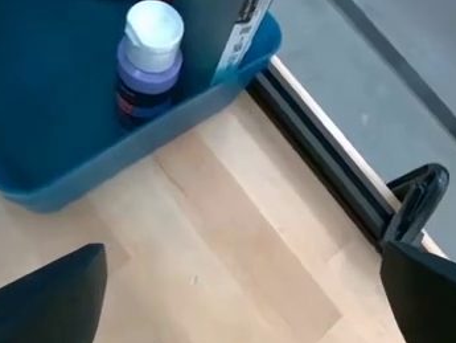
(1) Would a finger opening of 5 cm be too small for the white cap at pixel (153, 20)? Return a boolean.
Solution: False
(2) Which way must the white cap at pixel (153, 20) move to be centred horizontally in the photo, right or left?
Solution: right
